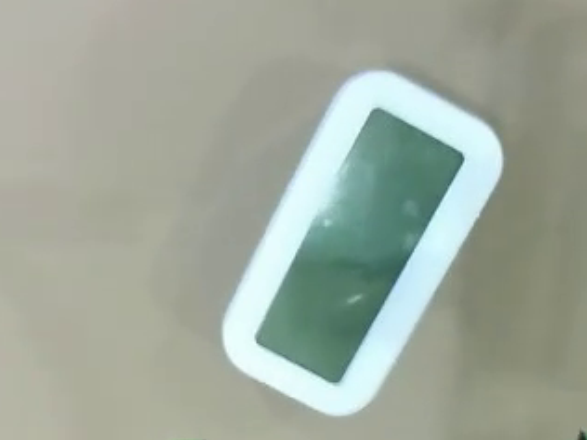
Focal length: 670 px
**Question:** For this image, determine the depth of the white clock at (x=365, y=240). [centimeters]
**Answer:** 26.1

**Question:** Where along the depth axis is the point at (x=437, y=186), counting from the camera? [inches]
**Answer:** 10.0

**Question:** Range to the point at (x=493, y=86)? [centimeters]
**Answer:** 28.7

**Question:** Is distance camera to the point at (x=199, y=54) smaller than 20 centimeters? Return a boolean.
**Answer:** false

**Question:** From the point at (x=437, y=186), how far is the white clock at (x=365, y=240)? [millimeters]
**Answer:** 35

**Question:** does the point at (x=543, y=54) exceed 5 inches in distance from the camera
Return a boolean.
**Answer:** true

